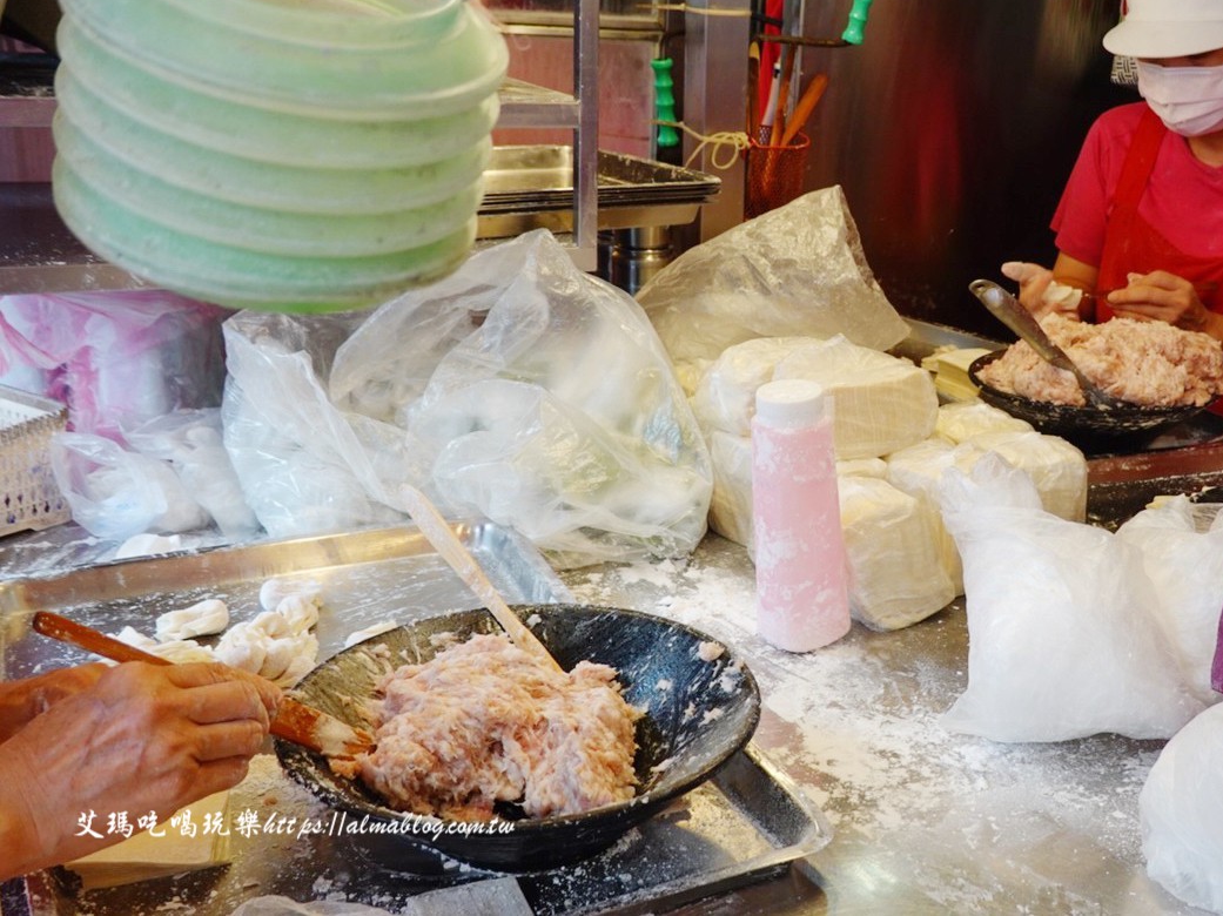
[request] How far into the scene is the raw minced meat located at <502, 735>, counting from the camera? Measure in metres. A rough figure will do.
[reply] approx. 1.31 metres
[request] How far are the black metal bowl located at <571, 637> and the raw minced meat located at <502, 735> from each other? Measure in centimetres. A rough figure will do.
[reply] approx. 16 centimetres
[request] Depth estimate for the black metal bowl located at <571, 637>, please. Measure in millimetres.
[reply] approx. 1458 millimetres
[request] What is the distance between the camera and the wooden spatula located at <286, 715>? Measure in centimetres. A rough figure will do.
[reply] approx. 127 centimetres
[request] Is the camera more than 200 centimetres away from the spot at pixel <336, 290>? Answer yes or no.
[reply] no
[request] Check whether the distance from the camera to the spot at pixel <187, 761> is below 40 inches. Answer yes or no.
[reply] no
